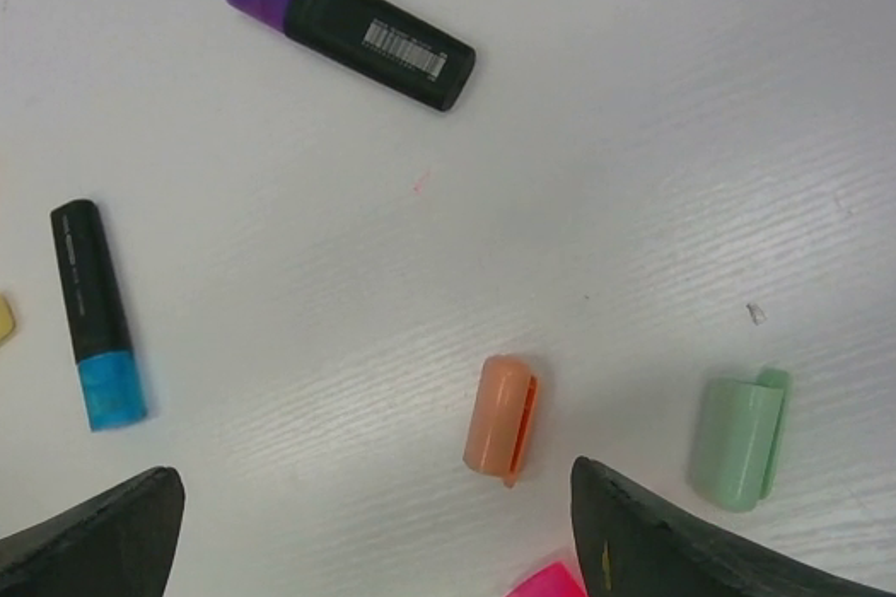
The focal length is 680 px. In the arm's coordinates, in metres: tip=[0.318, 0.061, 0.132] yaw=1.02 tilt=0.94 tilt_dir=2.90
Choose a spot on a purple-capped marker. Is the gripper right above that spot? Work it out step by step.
Purple-capped marker: pixel (323, 12)
Going straight down, the gripper lands at: (481, 447)
Gap right in the image ≈ -0.057 m
Gap up in the image ≈ 0.159 m
Image right, in the arm's axes = (cos(yaw), sin(yaw)) = (cos(1.02), sin(1.02)) = (0.523, 0.852)
Image up, in the arm's axes = (-sin(yaw), cos(yaw)) = (-0.852, 0.523)
Move = gap right · image right + gap up · image up = -0.057 · (0.523, 0.852) + 0.159 · (-0.852, 0.523) = (-0.165, 0.035) m
Target = tip + move = (0.318, 0.061) + (-0.165, 0.035) = (0.153, 0.096) m
Distance to move = √((-0.165)² + 0.035²) = 0.169 m
Lined up (within 0.02 m)? 0.169 ≥ 0.02, so no
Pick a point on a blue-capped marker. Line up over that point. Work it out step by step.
Blue-capped marker: pixel (96, 323)
Going straight down, the gripper lands at: (481, 447)
Gap right in the image ≈ -0.175 m
Gap up in the image ≈ 0.051 m
Image right, in the arm's axes = (cos(yaw), sin(yaw)) = (cos(1.02), sin(1.02)) = (0.523, 0.852)
Image up, in the arm's axes = (-sin(yaw), cos(yaw)) = (-0.852, 0.523)
Move = gap right · image right + gap up · image up = -0.175 · (0.523, 0.852) + 0.051 · (-0.852, 0.523) = (-0.135, -0.122) m
Target = tip + move = (0.318, 0.061) + (-0.135, -0.122) = (0.183, -0.061) m
Distance to move = √((-0.135)² + (-0.122)²) = 0.182 m
Lined up already (within 0.02 m)? 0.182 ≥ 0.02, so no
